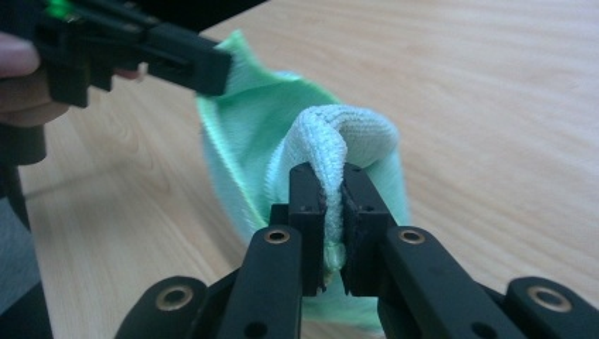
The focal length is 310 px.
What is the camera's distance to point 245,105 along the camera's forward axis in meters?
0.171

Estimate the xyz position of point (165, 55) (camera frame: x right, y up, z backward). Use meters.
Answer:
(-0.064, 0.055, -0.147)

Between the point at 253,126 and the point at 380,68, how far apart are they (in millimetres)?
201

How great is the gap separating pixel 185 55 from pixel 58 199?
211 millimetres

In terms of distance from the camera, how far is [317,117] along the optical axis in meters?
0.106

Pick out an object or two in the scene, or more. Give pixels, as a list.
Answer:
- cloth (339,137)

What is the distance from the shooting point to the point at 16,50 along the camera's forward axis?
123mm

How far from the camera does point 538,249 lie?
16.1cm

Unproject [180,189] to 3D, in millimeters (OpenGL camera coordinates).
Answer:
(-95, -17, -246)

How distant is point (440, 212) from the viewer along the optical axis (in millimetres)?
188

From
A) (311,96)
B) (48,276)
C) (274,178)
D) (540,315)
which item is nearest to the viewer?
(540,315)

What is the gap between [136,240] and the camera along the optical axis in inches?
8.53

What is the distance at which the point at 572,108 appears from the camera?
9.02 inches

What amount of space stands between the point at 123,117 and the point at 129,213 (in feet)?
0.525

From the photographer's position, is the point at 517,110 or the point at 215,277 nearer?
the point at 215,277

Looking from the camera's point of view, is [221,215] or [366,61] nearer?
[221,215]

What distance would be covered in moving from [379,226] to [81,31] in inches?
5.67

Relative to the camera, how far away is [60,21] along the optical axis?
125mm
